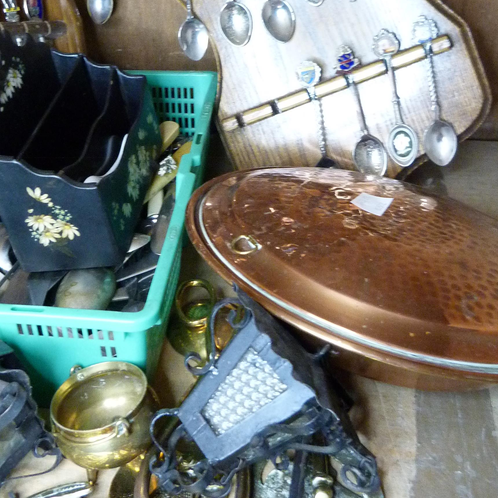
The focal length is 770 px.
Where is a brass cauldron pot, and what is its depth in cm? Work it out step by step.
Position in the image: (103, 415)
Edge pixels: (71, 460), (138, 367)
Span in the image = √((138 - 71)² + (460 - 367)²) = 115 px
True span ≈ 7.0 cm
Depth = focal length · true span / span in the image = 770 · 7.0 / 115 = 46.9 cm
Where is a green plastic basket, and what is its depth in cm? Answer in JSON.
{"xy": [36, 333], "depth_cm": 47.8}
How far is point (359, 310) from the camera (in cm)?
39.5
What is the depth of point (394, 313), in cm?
39.3
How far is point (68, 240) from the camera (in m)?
0.514
